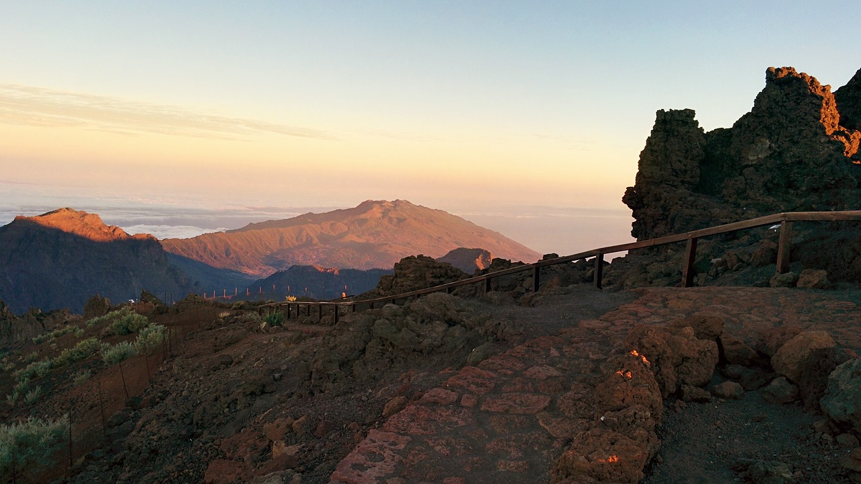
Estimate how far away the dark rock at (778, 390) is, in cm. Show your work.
Edges: (763, 390), (798, 390)
True size ~ 28.8 cm
Size in pixels = 798 - 763 = 35 px
Focal length ~ 530 px
Depth = focal length * true size / size in pixels = 530 * 28.8 / 35 = 436.1 cm
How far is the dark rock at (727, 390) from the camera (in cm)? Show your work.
Edges: (711, 389), (743, 390)
True size ~ 27.9 cm
Size in pixels = sqrt((743 - 711)**2 + (390 - 389)**2) = 32 px
Depth = focal length * true size / size in pixels = 530 * 27.9 / 32 = 462.1 cm
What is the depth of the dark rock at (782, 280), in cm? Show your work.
Edges: (769, 279), (798, 279)
True size ~ 37.6 cm
Size in pixels = 798 - 769 = 29 px
Depth = focal length * true size / size in pixels = 530 * 37.6 / 29 = 687.2 cm
